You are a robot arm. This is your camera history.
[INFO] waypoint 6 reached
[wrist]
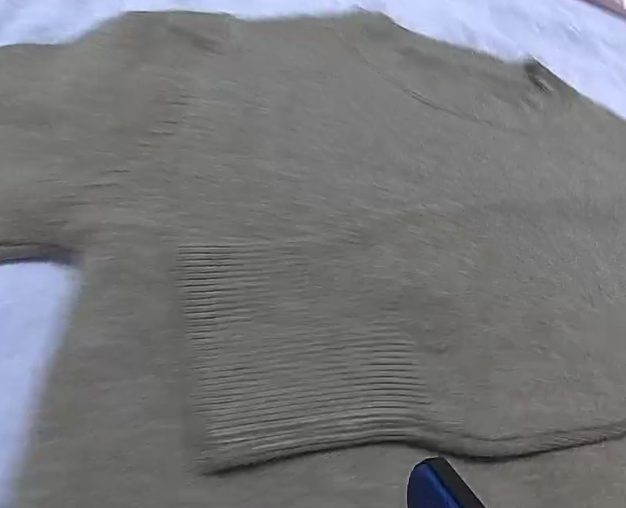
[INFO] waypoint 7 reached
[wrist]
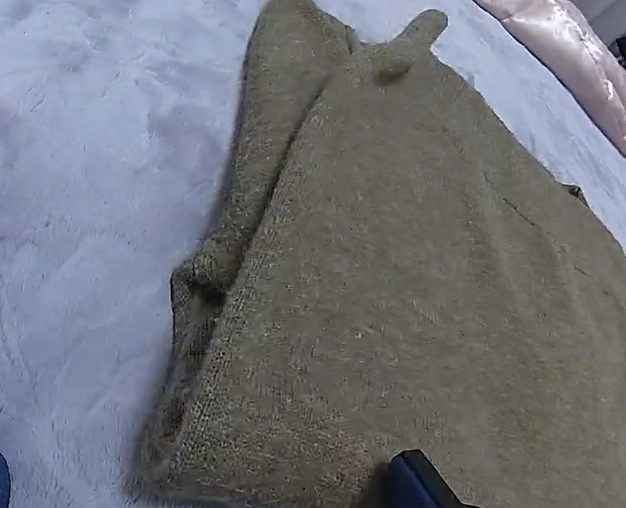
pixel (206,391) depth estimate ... 10.5 centimeters
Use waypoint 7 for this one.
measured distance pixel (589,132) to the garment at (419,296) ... 51.7 centimeters
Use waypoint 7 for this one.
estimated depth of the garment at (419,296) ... 17.3 centimeters
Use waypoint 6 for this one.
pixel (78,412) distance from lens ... 13.0 centimeters
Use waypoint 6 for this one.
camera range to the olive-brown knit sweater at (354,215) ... 20.7 centimeters
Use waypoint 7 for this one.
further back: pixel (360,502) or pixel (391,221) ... Pixel (391,221)
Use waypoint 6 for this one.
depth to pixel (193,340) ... 15.6 centimeters
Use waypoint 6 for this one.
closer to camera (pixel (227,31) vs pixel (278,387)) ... Pixel (278,387)
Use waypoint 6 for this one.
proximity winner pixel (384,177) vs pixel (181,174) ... Pixel (181,174)
